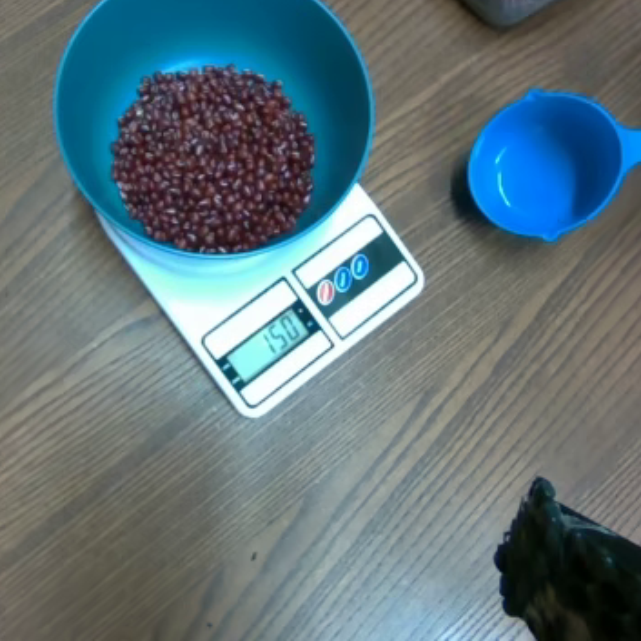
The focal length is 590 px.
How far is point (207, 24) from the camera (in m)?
0.36
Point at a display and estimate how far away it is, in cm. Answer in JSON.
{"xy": [280, 335], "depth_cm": 37.5}
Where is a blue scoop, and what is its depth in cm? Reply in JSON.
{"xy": [554, 151], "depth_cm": 39.3}
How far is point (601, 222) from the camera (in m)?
0.42
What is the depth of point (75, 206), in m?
0.40
